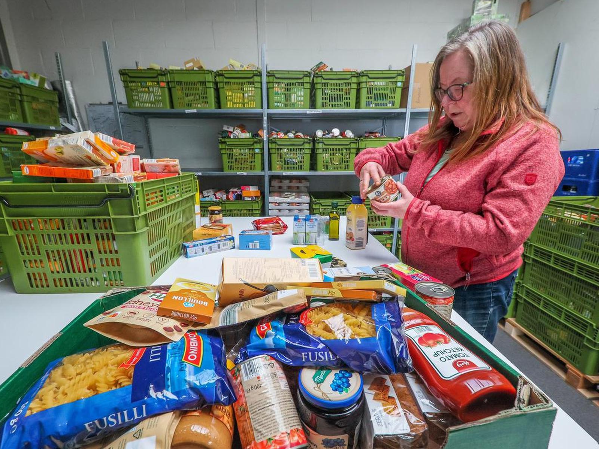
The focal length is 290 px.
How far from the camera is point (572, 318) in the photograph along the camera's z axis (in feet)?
5.64

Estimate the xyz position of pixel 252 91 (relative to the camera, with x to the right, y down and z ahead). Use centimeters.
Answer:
(-40, -113, 243)

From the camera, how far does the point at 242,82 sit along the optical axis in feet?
7.85

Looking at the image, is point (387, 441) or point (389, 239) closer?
point (387, 441)

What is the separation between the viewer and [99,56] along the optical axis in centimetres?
281

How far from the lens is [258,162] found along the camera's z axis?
2.59m

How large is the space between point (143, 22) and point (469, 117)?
10.5ft

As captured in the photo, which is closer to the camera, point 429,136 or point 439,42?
point 429,136

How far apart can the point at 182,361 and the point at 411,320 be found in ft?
1.30

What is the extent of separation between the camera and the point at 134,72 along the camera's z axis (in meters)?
2.31

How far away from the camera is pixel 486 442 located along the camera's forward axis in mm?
332

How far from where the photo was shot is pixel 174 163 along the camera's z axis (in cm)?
126

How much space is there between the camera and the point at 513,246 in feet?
2.65

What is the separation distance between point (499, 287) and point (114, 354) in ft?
3.66

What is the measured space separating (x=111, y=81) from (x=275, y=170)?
5.07 feet

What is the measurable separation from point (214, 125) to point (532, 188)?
9.55ft

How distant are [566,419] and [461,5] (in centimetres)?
362

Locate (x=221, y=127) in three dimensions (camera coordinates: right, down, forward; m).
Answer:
(-0.84, -1.04, 3.07)

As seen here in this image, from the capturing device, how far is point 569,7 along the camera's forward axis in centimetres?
228

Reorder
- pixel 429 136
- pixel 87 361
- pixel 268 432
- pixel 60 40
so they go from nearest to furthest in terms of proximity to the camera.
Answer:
pixel 268 432
pixel 87 361
pixel 429 136
pixel 60 40

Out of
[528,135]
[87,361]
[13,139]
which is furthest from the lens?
[13,139]

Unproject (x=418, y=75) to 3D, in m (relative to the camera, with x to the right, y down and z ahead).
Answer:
(1.03, -1.30, 2.51)
